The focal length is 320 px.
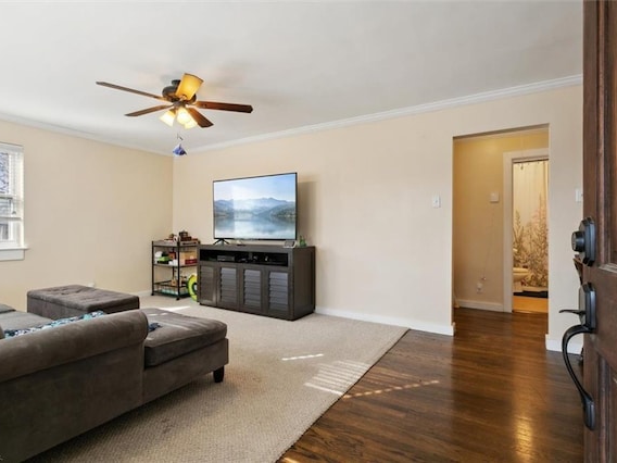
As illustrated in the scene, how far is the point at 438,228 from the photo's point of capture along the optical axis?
339 centimetres

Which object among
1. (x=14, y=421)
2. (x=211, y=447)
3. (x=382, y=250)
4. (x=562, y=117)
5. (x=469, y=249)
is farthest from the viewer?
(x=469, y=249)

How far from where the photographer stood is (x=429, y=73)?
273cm

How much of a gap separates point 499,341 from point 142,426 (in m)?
3.05

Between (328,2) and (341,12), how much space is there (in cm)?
12

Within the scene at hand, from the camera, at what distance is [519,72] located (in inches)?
106

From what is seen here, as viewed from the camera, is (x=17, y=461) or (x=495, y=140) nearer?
(x=17, y=461)

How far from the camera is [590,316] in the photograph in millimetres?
695

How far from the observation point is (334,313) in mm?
4032

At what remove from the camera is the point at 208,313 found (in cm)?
412

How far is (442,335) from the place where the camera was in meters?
3.31

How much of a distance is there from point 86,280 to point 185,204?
1.82m

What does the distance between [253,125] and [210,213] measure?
175 centimetres

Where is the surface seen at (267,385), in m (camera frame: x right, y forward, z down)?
(-0.28, 2.26, 1.07)

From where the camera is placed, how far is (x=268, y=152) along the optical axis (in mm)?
4572

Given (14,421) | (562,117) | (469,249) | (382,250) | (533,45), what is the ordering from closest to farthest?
(14,421), (533,45), (562,117), (382,250), (469,249)

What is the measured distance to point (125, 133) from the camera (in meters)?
4.45

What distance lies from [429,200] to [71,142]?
15.1ft

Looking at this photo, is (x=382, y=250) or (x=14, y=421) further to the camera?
(x=382, y=250)

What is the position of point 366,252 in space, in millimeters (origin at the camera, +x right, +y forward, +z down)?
(689, 3825, 250)

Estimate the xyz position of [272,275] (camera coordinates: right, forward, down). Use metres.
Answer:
(-0.44, 3.92, 0.53)

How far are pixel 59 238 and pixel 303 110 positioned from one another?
3.53 metres
